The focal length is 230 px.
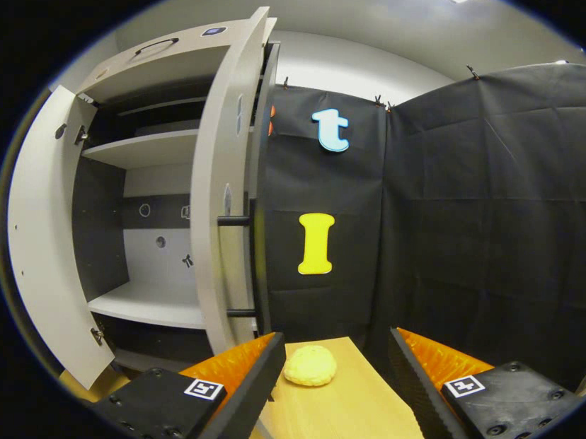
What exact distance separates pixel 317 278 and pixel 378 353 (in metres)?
0.69

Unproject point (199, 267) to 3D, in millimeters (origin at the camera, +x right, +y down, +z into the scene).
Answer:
(-77, 42, 170)

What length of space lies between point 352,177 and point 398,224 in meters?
0.36

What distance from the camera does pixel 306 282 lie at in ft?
3.57

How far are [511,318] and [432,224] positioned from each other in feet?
1.86

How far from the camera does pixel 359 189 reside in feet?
3.74

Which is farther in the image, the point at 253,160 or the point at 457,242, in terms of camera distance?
the point at 457,242

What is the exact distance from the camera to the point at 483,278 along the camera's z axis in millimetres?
576

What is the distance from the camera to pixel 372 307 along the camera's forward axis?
3.826 feet

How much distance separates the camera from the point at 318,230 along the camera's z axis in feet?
3.60

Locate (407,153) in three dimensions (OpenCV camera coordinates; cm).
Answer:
(56.4, -39.7, 100.3)

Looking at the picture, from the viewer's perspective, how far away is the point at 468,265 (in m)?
0.65

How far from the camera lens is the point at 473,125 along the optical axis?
2.059 feet

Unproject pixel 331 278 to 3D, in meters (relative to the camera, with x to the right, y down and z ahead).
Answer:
(0.192, 0.346, 1.113)

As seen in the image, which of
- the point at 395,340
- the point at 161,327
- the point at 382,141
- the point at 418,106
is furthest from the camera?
the point at 382,141

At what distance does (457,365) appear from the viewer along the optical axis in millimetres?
65

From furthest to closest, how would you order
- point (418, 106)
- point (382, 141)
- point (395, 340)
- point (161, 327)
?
point (382, 141) → point (418, 106) → point (161, 327) → point (395, 340)

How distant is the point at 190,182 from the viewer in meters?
0.70

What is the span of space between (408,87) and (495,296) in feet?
5.76

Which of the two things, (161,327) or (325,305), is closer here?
(161,327)

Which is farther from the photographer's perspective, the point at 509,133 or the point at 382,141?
the point at 382,141

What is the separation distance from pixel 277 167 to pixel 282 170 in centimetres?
2.7

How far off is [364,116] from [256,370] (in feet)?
4.57
